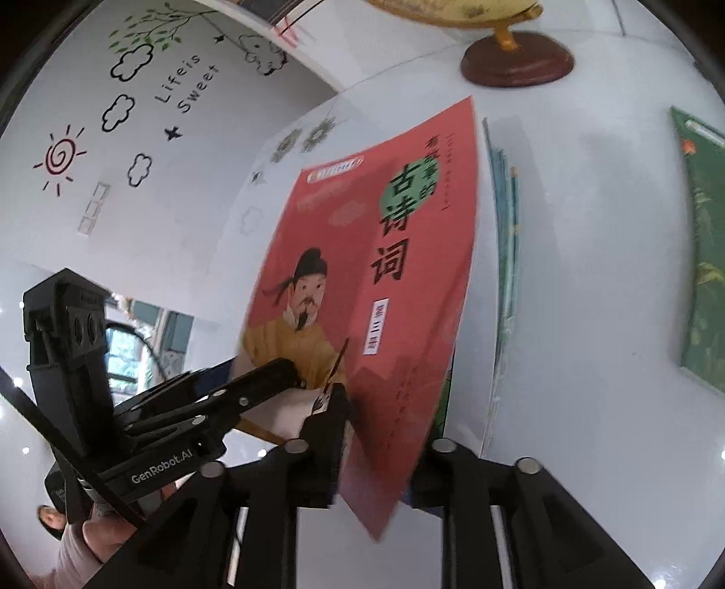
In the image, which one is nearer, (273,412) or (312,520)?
(273,412)

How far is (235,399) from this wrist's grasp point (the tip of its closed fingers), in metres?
0.070

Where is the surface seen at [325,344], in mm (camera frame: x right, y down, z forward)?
(-23, 13, 156)

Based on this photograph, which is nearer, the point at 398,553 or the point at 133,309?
the point at 398,553

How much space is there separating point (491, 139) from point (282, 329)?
22.3 cm

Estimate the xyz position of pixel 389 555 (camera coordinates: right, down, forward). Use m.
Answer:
(0.017, 0.172, 0.152)

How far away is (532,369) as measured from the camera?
0.439 ft

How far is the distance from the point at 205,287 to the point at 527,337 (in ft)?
1.885

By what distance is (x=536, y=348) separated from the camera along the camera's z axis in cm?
13.5

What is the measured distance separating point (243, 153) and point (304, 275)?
59.72 inches

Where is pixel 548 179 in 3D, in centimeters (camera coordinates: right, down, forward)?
(12.6, -9.8, 14.5)

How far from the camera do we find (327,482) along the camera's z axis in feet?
0.226

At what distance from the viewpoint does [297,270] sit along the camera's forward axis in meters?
0.185

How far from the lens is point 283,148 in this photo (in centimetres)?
45.6

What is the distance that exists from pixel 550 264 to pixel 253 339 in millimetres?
202

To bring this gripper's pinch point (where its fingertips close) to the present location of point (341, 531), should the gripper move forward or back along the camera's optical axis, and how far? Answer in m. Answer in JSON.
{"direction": "forward", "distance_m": 0.053}

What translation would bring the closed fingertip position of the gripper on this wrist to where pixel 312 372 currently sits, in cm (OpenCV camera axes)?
(-3.2, -0.7, 2.8)

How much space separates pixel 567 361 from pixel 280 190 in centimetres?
43.0

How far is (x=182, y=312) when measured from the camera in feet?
3.866

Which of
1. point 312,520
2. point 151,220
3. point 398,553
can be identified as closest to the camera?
point 398,553

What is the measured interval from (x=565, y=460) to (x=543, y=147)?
212 mm

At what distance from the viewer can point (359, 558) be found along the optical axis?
16.5 centimetres

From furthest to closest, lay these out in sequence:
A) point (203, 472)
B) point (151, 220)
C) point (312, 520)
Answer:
point (151, 220) > point (312, 520) > point (203, 472)

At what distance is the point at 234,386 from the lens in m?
0.136

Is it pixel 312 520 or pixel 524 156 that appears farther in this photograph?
pixel 312 520

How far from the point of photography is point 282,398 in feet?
0.541

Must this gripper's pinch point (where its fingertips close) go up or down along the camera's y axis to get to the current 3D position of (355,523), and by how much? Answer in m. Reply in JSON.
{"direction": "down", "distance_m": 0.121}
